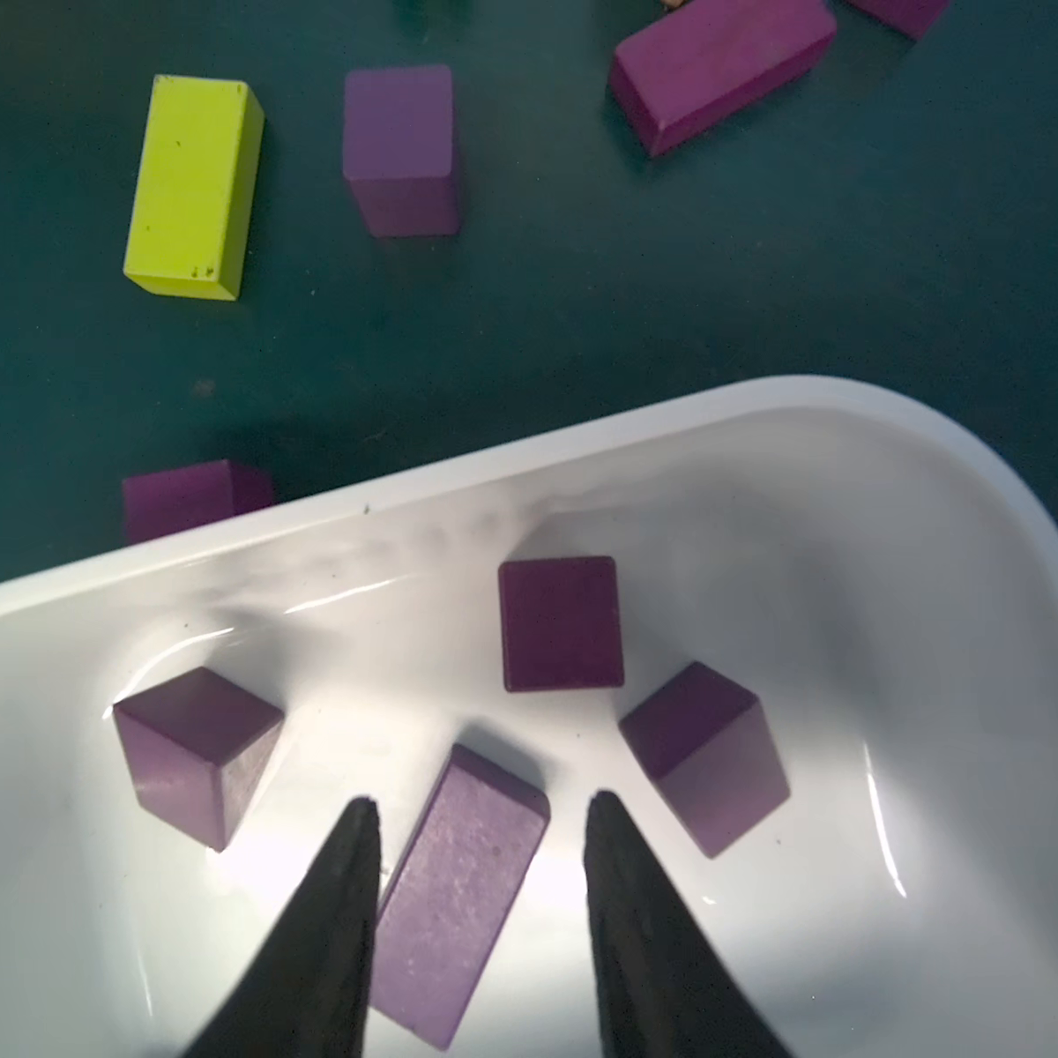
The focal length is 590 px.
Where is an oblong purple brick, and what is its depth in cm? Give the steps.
Location: (458, 898)
Opposite edges: (395, 873), (504, 922)
Size in the image = √((504 − 395)² + (922 − 873)²) = 120 px
Actual size ≈ 3.0 cm
Depth = focal length × actual size / size in the image = 590 × 3.0 / 120 = 14.8 cm
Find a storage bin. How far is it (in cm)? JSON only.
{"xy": [633, 424], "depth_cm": 11.3}
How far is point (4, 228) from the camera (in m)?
0.201
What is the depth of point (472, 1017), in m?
0.166
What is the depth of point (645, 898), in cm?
7.4
